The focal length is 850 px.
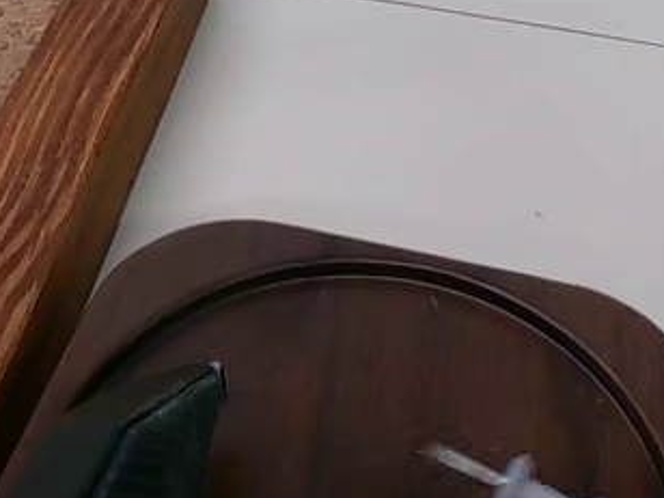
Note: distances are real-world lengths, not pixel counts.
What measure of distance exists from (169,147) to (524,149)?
0.068 m

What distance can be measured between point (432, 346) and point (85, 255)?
0.184 feet

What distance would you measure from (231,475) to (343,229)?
5.3cm

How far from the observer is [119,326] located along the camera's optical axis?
0.399 feet

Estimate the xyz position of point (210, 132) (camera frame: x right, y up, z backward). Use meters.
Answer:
(-0.022, 0.022, -0.164)

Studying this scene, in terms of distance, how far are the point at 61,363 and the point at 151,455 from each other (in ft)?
0.143

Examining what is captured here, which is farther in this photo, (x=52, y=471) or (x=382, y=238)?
(x=382, y=238)

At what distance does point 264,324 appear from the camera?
0.412 ft

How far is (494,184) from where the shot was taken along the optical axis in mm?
160

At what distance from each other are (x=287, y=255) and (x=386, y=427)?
1.23 inches

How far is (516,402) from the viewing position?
12.0cm

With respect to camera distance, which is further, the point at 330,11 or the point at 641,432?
the point at 330,11

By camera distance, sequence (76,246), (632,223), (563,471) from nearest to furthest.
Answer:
(563,471) → (76,246) → (632,223)

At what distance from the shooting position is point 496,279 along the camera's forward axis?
13.0 cm

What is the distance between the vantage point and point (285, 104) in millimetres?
170

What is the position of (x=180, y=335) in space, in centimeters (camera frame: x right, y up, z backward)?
(-2.1, -1.2, -12.3)

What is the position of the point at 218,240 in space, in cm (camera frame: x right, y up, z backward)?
(-1.7, 0.1, -13.3)

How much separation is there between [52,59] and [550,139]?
93 millimetres

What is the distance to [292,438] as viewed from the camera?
116 mm

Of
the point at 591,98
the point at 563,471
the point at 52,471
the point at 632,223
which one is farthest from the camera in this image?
the point at 591,98

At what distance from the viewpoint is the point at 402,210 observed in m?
0.155

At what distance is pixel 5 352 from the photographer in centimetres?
11.7

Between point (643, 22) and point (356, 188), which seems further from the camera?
point (643, 22)
